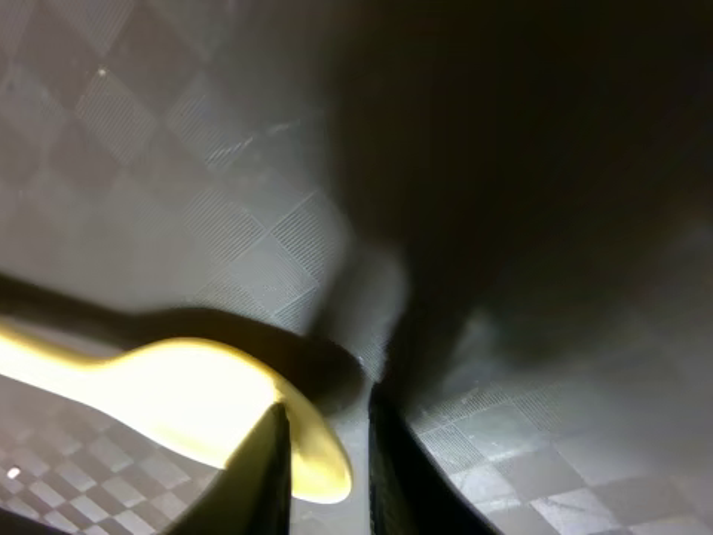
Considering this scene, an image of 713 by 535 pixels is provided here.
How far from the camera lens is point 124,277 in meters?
0.10

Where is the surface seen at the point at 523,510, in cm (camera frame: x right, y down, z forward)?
(3.4, 5.0, 10.1)

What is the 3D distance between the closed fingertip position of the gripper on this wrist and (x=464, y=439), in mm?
28

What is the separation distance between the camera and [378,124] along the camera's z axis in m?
0.07

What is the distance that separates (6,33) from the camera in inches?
2.94

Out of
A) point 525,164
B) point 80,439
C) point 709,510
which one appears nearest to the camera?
point 525,164

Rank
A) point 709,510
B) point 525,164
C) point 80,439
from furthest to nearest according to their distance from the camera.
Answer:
point 80,439 → point 709,510 → point 525,164

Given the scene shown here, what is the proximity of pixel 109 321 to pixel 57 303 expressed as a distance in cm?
1.4

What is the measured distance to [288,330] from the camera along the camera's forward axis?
0.09 metres

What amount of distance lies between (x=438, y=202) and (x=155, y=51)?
4.9cm

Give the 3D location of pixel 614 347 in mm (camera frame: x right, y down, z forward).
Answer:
(40, 12, 77)

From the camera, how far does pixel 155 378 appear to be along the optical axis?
96 mm

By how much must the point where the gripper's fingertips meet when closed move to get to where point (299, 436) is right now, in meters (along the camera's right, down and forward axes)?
(-0.003, -0.002, -0.003)

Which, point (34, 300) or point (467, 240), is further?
point (34, 300)

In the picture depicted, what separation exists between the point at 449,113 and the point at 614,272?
33 millimetres

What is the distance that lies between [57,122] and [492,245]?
0.252 feet

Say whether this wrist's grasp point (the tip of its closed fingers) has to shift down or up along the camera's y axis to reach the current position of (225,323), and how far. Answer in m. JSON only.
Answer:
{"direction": "up", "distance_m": 0.023}

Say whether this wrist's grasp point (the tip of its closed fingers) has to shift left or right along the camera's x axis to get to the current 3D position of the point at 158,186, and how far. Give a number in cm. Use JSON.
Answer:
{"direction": "left", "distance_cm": 2.7}

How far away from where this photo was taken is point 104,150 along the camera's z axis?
8.1 centimetres

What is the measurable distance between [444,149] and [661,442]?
0.203 ft

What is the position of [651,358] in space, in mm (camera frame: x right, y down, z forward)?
(45, 14, 77)

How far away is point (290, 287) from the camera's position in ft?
0.28

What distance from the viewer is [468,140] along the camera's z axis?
67 mm

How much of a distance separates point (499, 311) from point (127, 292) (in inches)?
2.89

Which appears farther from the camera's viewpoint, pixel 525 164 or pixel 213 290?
pixel 213 290

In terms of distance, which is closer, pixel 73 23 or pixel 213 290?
pixel 73 23

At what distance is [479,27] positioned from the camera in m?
0.06
